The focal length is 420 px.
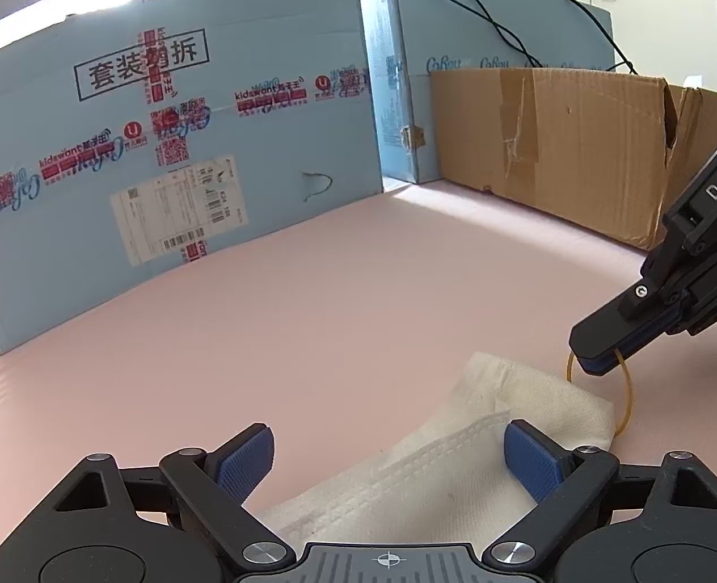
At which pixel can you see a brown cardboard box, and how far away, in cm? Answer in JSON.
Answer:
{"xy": [560, 150], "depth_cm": 32.4}

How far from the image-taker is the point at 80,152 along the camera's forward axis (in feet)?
1.01

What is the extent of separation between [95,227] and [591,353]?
1.309 ft

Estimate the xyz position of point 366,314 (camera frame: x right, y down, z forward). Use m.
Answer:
(0.005, 0.014, 0.268)

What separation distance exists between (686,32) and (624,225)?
2.00 m

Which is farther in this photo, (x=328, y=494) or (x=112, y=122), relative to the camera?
(x=112, y=122)

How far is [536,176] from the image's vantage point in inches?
14.39

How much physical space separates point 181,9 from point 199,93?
91 mm

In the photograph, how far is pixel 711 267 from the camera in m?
0.14

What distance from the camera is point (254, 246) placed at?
0.41m

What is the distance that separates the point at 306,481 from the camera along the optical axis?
0.527ft

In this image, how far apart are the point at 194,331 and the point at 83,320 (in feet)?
0.50

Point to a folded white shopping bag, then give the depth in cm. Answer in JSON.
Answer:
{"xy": [532, 394], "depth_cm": 15.6}

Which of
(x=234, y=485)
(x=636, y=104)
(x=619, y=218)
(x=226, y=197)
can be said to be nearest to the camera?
(x=234, y=485)

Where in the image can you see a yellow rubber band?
(629, 394)

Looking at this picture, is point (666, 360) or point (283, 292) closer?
point (666, 360)

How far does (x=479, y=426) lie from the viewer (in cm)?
14.6

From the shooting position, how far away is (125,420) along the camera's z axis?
0.21m

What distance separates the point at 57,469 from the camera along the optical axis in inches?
6.96

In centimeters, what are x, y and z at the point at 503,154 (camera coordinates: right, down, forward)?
(14.4, -14.2, 39.7)
